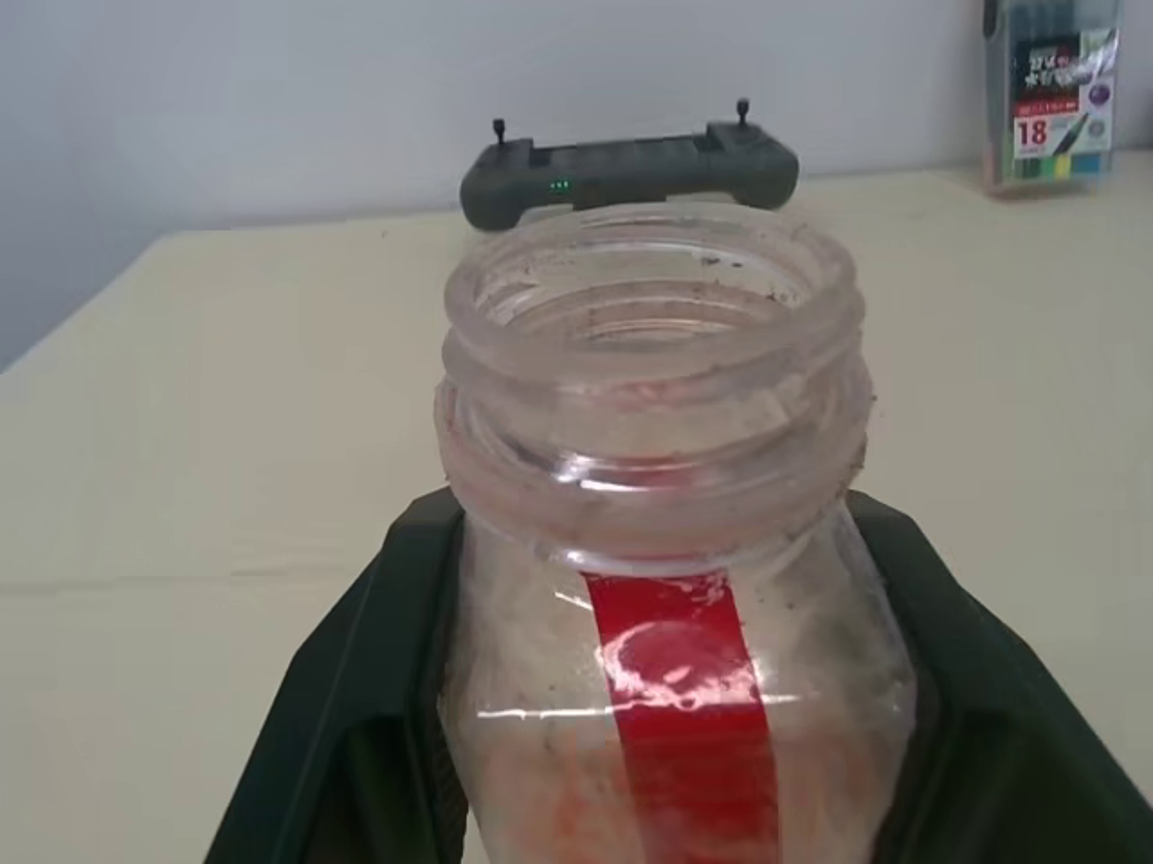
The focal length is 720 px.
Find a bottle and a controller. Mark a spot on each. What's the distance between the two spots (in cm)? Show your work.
Bottle: pixel (723, 634), depth ≈ 6.4 cm
Controller: pixel (739, 161), depth ≈ 44.7 cm
Gap in the image plane ≈ 21.2 cm
Depth gap = 44.7 - 6.4 = 38.3 cm
Distance = √(gap in the image plane² + depth gap²) = √(21.2² + 38.3²) = 43.8 cm
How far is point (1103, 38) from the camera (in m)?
0.469
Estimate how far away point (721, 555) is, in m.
0.065
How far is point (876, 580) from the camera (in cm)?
6.8
